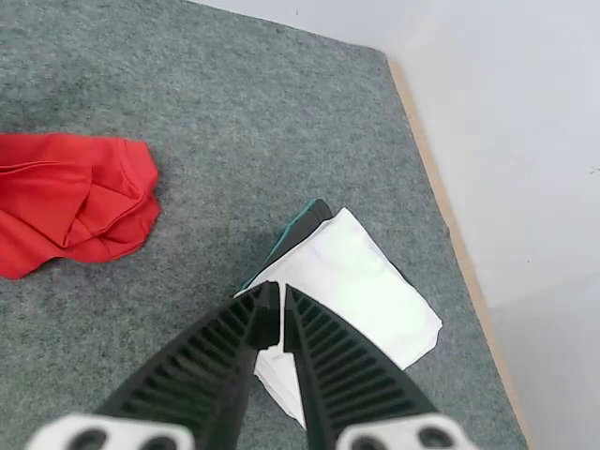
The vector from the folded white shirt at (x=360, y=291) to the red shirt at (x=75, y=196) has a length of 25 centimeters.
The straight-line distance between the point at (x=364, y=318) and the point at (x=529, y=217) is 26 centimeters.
Along the camera's viewing axis, the red shirt at (x=75, y=196) is 34 centimeters out.
Of the point at (x=387, y=256) and the folded white shirt at (x=360, y=291), the one sitting further away is the point at (x=387, y=256).
In this image, the depth of the point at (x=211, y=370) is roughly 9 centimeters.
From the viewpoint of this photo, the point at (x=352, y=423) is 8 centimeters away.
The camera sees the point at (x=364, y=318) at a depth of 37 centimeters.
Along the camera's viewing axis, the point at (x=529, y=217) is 49 centimeters out.
